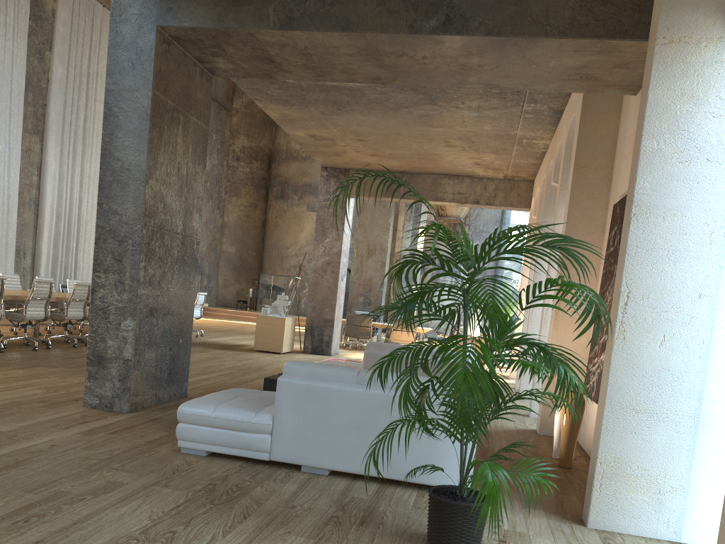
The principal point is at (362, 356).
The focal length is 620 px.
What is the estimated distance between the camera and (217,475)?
3.90 m

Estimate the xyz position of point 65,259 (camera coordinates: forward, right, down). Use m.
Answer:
(17.23, -8.23, -2.67)

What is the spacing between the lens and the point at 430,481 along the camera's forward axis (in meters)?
4.02

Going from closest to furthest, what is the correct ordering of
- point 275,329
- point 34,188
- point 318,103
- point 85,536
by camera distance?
point 85,536 → point 318,103 → point 275,329 → point 34,188

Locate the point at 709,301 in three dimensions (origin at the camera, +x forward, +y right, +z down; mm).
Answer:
(3456, 1929, -304)

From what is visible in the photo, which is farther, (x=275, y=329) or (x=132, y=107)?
(x=275, y=329)

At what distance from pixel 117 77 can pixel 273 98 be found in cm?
368

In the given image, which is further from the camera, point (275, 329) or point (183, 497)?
point (275, 329)

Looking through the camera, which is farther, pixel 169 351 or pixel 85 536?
pixel 169 351

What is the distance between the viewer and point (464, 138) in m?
9.60

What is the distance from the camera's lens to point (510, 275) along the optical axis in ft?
137

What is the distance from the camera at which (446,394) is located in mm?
2574

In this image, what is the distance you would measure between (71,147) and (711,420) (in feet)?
110

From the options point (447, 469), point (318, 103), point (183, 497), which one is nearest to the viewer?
point (183, 497)

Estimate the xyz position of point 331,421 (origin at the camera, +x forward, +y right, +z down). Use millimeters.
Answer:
(4110, -203, 429)

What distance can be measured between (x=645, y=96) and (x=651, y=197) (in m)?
0.57

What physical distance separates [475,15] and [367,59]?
41.7 inches

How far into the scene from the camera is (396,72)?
18.4 feet

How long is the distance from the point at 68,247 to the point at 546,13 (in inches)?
622

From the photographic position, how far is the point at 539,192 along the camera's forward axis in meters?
10.3

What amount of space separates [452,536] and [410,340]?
12109 mm

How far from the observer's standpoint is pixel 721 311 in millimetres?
33589

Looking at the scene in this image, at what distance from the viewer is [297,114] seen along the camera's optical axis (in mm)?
9263
